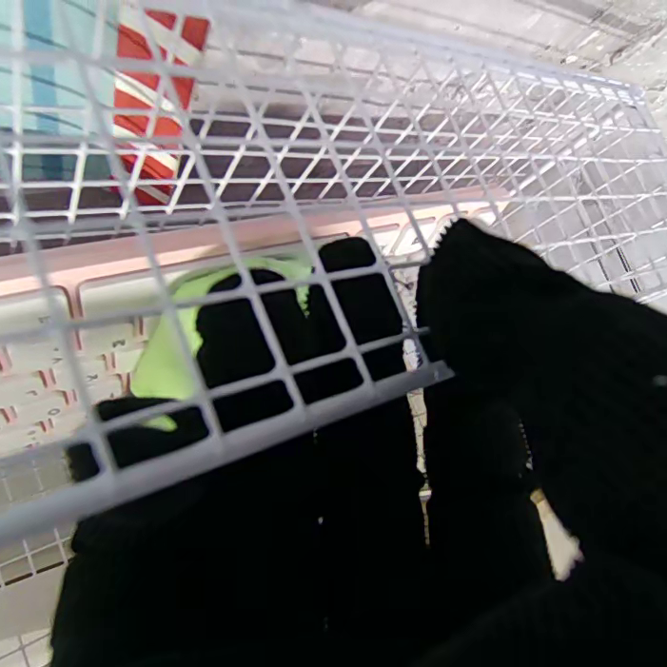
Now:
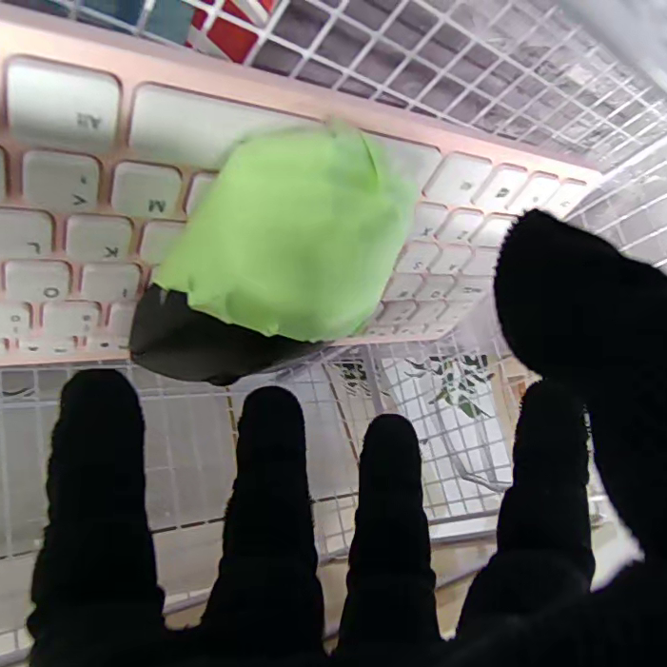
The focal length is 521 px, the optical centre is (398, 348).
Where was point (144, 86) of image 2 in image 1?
[83, 284]
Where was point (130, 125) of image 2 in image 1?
[80, 306]
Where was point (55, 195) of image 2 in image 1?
[38, 362]
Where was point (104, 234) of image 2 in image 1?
[83, 370]
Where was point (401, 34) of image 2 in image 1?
[306, 126]
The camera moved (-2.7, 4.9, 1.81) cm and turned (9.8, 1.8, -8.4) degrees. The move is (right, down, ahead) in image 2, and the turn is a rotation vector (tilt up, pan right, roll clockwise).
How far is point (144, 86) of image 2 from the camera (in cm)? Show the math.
Same point in image 1: (83, 284)
Lens distortion: small
Without the rotation = (83, 284) rotated by (-9.8, -1.8, 8.4) degrees = (71, 326)
Parallax in y = 326 − 86 = 240 px
Pixels from centre = 326 − 348 = -22 px
Depth = (focal length × move down − pixels from centre × move ahead) / parallax = (521 × 4.9 − (-22) × 1.81) / 240 = (2552.9 − (-39.82)) / 240 = 2592.72 / 240 = 10.8 cm
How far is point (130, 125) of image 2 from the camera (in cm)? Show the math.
Same point in image 1: (80, 306)
Lens distortion: small
Without the rotation = (80, 306) rotated by (-9.8, -1.8, 8.4) degrees = (63, 347)
Parallax in y = 347 − 125 = 222 px
Pixels from centre = 347 − 348 = -1 px
Depth = (focal length × move down − pixels from centre × move ahead) / parallax = (521 × 4.9 − (-1) × 1.81) / 222 = (2552.9 − (-1.81)) / 222 = 2554.71 / 222 = 11.5 cm
